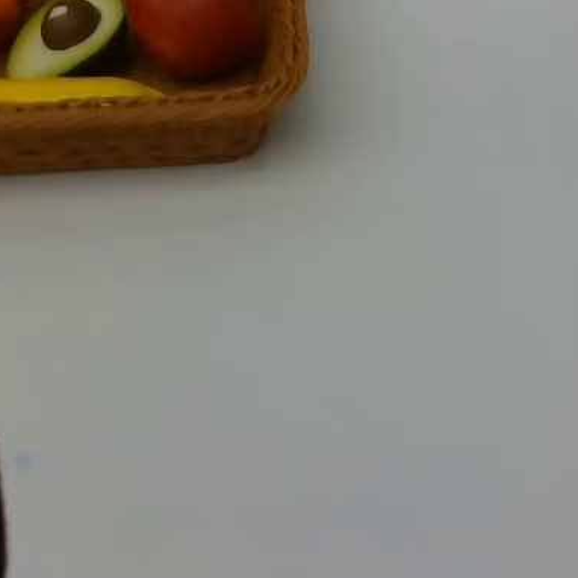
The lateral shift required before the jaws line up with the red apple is 6.8cm to the left.
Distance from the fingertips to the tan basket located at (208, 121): 38.3cm.
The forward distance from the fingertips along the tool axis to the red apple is 44.4cm.
